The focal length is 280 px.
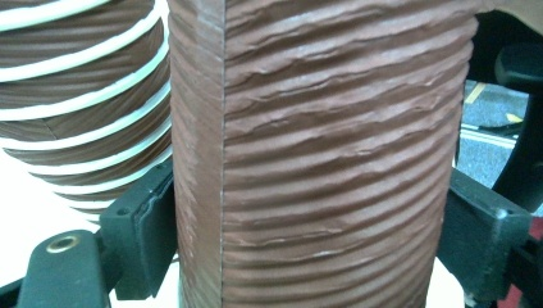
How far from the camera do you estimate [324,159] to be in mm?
50

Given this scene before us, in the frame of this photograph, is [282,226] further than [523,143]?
No

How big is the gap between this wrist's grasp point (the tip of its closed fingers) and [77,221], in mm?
220

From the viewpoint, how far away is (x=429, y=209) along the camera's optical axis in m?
0.06

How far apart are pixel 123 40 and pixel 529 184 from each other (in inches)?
19.98

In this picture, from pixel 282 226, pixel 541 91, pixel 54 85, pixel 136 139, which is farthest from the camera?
pixel 541 91

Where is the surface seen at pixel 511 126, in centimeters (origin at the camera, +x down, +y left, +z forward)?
(-11.9, -107.1, 122.0)

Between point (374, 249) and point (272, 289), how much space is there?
2.3 centimetres

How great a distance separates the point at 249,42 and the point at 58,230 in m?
0.27

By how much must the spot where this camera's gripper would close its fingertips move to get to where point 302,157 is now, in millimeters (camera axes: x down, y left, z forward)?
(-6, 5, -63)

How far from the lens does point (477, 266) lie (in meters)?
0.07

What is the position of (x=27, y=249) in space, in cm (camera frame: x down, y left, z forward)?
(7.7, 19.3, 21.9)

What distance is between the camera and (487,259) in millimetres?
63

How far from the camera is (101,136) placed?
0.348 feet

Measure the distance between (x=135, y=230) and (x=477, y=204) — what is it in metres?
0.08

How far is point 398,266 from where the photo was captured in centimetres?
6.1

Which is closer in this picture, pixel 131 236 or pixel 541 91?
pixel 131 236

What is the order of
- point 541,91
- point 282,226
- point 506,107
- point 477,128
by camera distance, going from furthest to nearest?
point 506,107
point 477,128
point 541,91
point 282,226

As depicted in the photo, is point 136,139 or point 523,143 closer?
point 136,139

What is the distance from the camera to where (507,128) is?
3.965 ft

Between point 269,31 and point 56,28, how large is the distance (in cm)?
7.4

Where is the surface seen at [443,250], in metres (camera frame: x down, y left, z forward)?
(0.027, -0.048, 0.076)

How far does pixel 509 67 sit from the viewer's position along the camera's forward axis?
324mm

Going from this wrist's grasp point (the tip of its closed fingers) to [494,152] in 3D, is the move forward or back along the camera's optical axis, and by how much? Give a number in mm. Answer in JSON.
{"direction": "forward", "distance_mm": 1020}

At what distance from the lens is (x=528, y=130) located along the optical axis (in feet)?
1.18

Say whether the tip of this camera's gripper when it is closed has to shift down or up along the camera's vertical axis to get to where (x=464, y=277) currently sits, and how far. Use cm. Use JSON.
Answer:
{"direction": "down", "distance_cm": 2.5}
